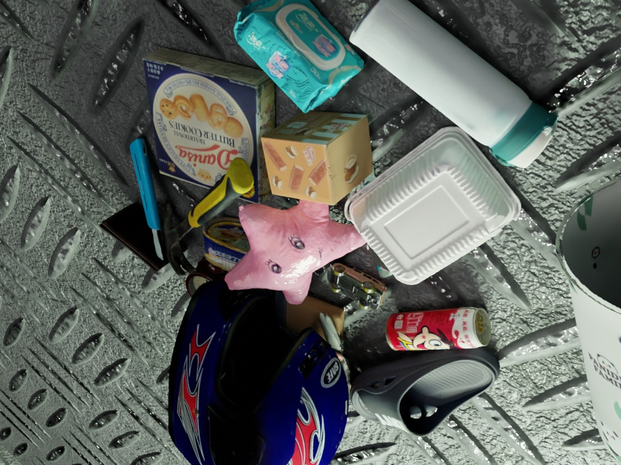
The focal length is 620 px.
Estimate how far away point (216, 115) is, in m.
0.824
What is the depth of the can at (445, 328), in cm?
83.8
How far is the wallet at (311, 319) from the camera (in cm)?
97.6
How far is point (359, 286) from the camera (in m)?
0.865
